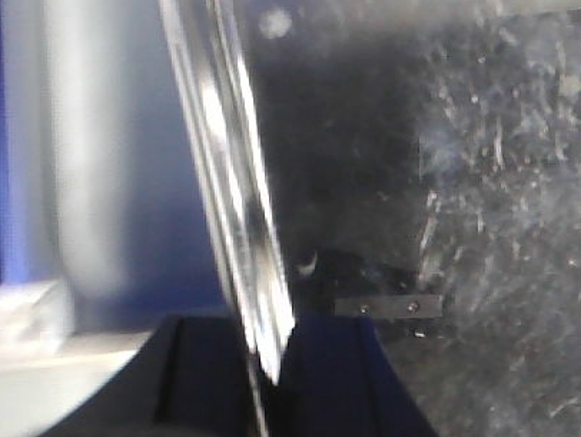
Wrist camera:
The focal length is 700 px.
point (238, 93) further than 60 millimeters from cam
Yep.
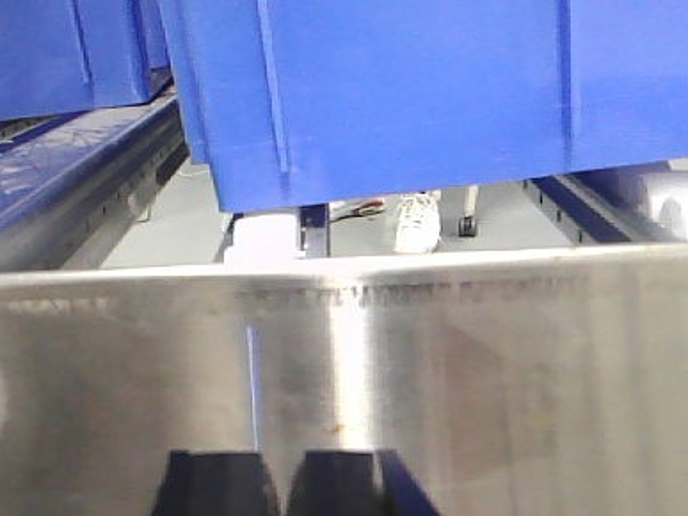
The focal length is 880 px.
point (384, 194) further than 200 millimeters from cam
Yep.
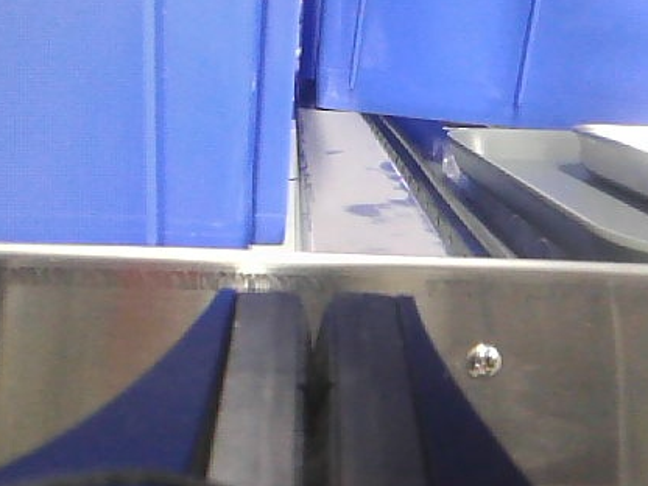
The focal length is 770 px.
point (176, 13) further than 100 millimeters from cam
Yep.
